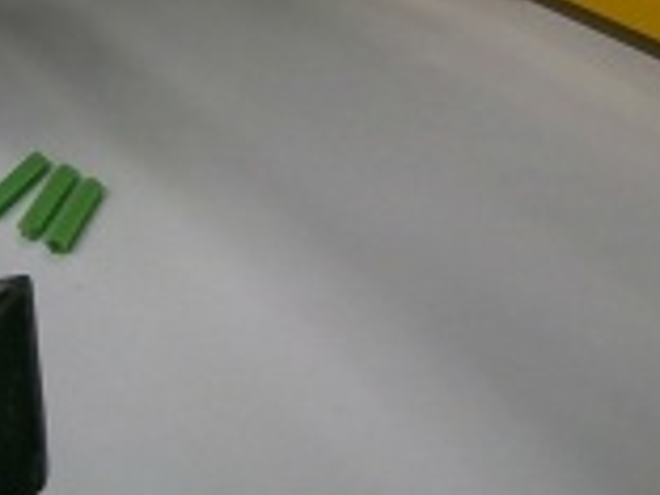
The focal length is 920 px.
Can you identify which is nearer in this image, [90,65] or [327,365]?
[327,365]

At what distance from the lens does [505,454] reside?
188 mm

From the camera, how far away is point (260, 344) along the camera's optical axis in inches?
8.59

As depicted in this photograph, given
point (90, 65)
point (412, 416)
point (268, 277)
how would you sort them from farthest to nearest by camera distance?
point (90, 65)
point (268, 277)
point (412, 416)

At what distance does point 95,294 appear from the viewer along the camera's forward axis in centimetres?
23.8

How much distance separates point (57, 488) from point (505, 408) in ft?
0.316

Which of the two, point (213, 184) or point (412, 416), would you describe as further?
point (213, 184)

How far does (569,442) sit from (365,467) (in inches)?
1.66

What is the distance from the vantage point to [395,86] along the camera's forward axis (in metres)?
0.282

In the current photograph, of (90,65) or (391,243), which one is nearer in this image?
(391,243)

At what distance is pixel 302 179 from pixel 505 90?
0.068 meters

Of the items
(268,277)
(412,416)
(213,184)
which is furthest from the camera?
(213,184)

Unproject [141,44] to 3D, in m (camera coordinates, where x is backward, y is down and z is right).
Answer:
(-0.319, -0.069, -0.064)

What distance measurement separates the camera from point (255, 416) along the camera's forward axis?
20.4 cm

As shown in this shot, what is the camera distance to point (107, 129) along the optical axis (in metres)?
0.287

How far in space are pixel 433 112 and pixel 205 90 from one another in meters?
0.075

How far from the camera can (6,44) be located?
0.330m

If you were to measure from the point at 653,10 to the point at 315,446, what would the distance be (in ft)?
0.530

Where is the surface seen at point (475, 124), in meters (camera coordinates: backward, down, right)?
(-0.263, -0.035, 0.043)

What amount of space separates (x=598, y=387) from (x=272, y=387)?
7.2 cm

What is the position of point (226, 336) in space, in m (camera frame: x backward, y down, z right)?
(-0.222, 0.021, -0.024)

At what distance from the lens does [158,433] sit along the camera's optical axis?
205mm

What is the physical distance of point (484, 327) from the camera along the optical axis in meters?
0.211
